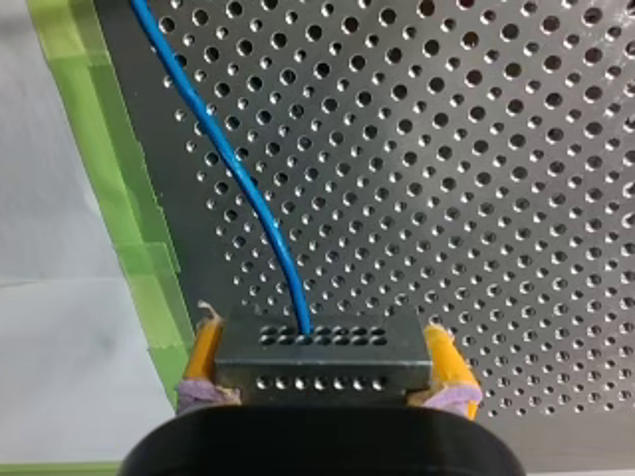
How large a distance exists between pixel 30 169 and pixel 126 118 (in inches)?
3.40

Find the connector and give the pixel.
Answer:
(320, 350)

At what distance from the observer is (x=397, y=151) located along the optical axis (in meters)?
0.35

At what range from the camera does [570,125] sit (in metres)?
0.33

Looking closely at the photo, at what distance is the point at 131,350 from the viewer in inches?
18.33

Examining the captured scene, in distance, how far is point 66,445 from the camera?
0.54m

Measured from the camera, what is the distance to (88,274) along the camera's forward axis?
0.44 meters

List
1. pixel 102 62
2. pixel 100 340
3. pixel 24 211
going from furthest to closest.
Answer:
pixel 100 340, pixel 24 211, pixel 102 62

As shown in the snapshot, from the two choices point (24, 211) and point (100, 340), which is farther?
point (100, 340)

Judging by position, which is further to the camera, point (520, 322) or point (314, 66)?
point (520, 322)

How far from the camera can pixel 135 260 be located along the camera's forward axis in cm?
42.1

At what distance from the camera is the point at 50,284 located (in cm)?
44.9

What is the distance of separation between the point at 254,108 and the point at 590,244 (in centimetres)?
21.9

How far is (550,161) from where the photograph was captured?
344 mm

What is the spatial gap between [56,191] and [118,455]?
263 mm

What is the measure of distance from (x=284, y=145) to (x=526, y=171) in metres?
0.14

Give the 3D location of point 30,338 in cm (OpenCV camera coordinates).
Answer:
(-23.2, 8.1, 48.3)

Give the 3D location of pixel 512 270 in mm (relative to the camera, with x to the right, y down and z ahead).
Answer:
(125, 21, 382)
